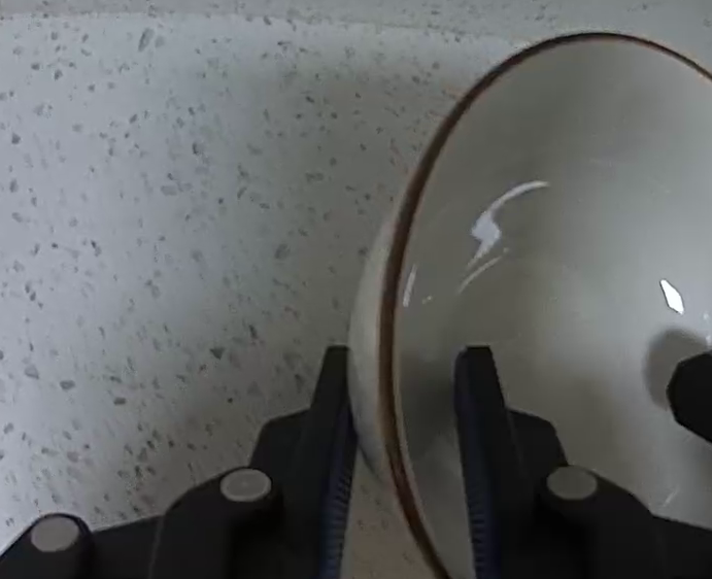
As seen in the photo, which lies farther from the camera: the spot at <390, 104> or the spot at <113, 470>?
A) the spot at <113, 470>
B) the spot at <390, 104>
B

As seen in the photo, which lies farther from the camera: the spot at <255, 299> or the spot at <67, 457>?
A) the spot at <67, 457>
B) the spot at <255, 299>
B

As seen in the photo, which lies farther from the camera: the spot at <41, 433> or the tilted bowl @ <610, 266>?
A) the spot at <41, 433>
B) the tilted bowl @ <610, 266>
B

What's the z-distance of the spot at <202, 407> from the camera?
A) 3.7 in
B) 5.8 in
B

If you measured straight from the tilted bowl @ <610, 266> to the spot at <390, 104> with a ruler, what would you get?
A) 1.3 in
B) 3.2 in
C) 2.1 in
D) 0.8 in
B

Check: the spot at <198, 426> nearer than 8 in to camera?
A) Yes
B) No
A

